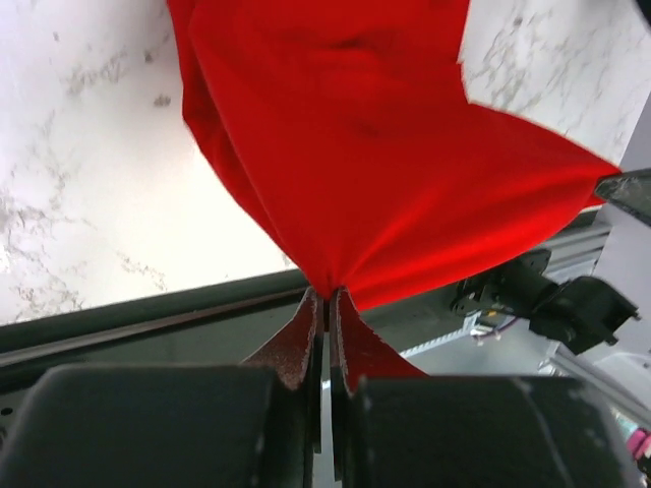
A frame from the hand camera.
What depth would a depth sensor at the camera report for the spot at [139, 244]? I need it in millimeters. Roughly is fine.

275

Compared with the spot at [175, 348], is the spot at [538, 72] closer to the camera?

no

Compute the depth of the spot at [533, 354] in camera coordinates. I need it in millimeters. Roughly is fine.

762

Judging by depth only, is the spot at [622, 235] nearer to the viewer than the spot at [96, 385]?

no

